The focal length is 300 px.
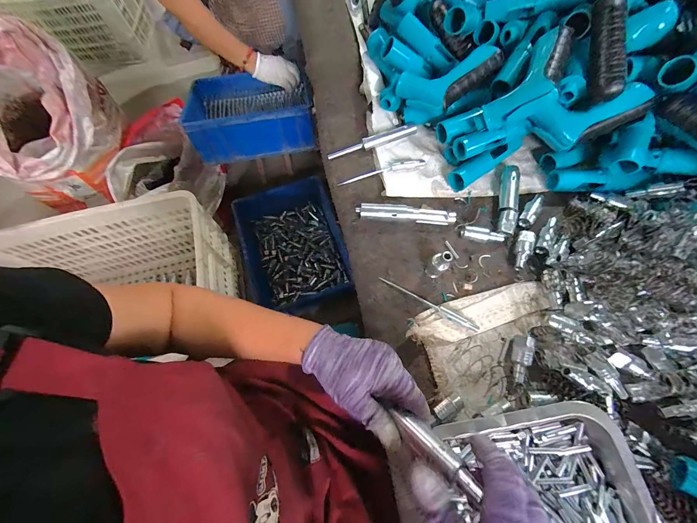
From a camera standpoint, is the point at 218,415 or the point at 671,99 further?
the point at 671,99

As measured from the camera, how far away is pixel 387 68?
45.5 cm

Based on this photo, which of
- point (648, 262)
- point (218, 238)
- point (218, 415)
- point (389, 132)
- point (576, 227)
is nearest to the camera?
point (218, 415)

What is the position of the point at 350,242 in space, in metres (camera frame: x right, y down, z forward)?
(0.002, -0.026, 0.403)

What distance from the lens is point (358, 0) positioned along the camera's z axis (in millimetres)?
564

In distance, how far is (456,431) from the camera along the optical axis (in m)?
0.286

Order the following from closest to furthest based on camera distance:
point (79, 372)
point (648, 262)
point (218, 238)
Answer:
point (79, 372), point (648, 262), point (218, 238)

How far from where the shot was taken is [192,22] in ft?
2.369

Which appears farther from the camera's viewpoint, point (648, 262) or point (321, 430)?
point (321, 430)

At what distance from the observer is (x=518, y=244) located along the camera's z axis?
37.7 cm

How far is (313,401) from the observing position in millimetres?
476

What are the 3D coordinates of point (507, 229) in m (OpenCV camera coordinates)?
(0.209, -0.043, 0.388)

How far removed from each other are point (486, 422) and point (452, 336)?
9.3 centimetres

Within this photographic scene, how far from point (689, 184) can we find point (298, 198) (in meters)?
0.893

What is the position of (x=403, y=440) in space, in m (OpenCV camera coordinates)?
(0.048, 0.156, 0.257)

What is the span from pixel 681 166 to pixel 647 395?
0.925ft

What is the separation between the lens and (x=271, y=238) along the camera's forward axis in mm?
1014

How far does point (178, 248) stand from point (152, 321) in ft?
2.552

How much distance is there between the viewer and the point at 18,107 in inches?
34.72

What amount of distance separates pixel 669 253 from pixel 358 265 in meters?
0.351

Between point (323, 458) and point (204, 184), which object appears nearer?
point (323, 458)

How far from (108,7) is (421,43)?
1.532m

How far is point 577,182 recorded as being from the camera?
0.394 m
